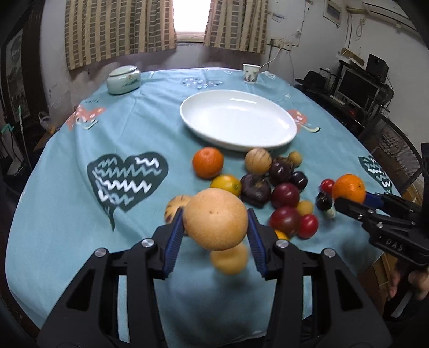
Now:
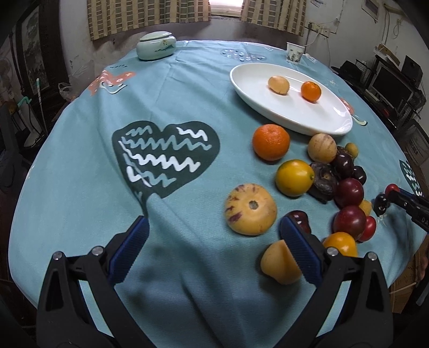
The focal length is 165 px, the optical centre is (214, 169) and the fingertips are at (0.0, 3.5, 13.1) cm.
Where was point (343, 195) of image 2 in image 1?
[276, 198]
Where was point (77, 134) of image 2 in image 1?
[59, 165]
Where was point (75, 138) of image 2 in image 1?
[58, 168]
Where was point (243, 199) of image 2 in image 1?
[173, 206]
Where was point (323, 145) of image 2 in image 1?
[255, 158]
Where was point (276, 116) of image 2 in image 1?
[214, 140]
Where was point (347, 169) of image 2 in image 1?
[280, 175]
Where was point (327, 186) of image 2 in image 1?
[257, 193]
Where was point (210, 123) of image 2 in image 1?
[161, 151]
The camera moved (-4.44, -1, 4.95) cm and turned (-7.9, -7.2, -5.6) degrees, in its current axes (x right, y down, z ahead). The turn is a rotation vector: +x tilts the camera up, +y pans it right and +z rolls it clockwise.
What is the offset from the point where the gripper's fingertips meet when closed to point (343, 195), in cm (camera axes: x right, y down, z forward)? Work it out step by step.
In image 1: (276, 198)
Lens distortion: too large to triangulate
Depth ≈ 14.3 cm
Right of the camera ≈ 14.7 cm
Down from the camera ≈ 2.8 cm
From the fingertips = (right, down, depth) - fingertips = (14.7, 2.8, 14.3) - (0.0, 3.5, 13.1) = (14.7, -0.7, 1.2) cm
Would closing now pinch that exact spot? no
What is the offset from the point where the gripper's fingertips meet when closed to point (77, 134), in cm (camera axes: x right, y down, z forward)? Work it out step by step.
In image 1: (59, 165)
Lens distortion: too large to triangulate
Depth ≈ 19.7 cm
Right of the camera ≈ -22.6 cm
Down from the camera ≈ -5.8 cm
From the fingertips = (right, down, depth) - fingertips = (-22.6, -5.8, 19.7) - (0.0, 3.5, 13.1) = (-22.6, -9.3, 6.6) cm
Would closing now pinch that exact spot? no
